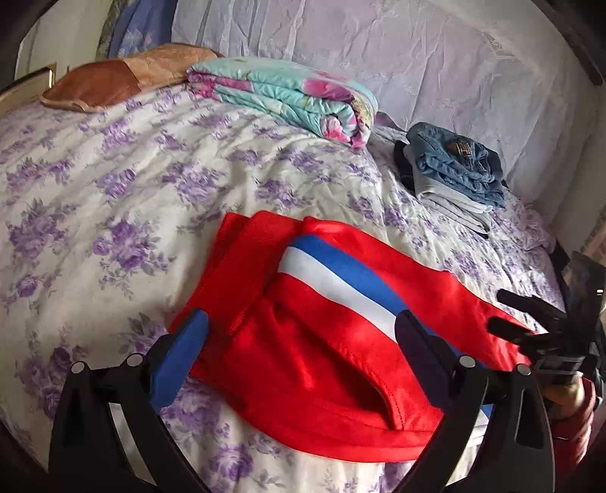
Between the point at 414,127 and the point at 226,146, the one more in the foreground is the point at 226,146.
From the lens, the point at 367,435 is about 8.3 cm away.
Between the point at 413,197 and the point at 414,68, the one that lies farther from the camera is the point at 414,68.
